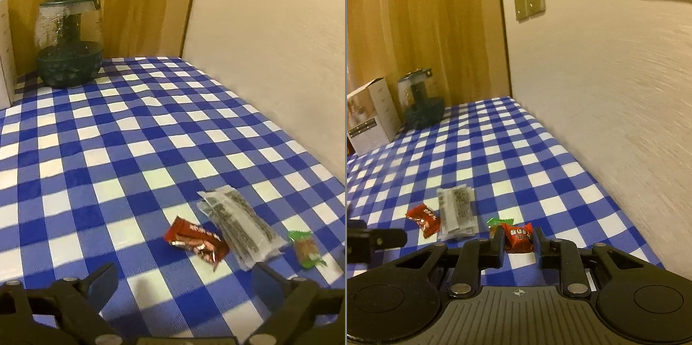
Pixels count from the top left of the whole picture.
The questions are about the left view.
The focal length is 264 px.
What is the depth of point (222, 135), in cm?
35.5
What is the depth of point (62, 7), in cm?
28.8
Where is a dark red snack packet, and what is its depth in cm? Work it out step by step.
Pixel: (196, 242)
Endpoints: (170, 226), (224, 257)
Size in the image = sqrt((224 - 170)**2 + (257 - 226)**2) = 62 px
Physical size ~ 5.3 cm
Depth = focal length * physical size / size in the image = 264 * 5.3 / 62 = 22.6 cm
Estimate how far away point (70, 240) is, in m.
0.209
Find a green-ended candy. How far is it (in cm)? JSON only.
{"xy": [306, 250], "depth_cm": 22.4}
